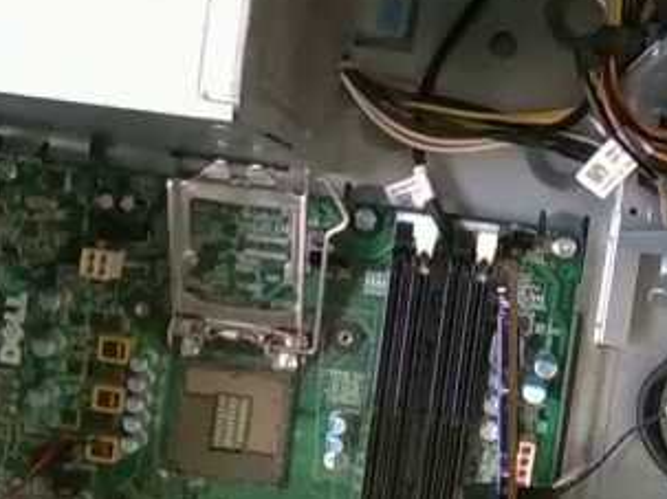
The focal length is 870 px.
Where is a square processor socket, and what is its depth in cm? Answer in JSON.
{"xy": [234, 414], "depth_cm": 31.5}
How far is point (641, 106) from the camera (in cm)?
29.0
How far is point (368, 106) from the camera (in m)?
0.301
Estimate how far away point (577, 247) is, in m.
0.313
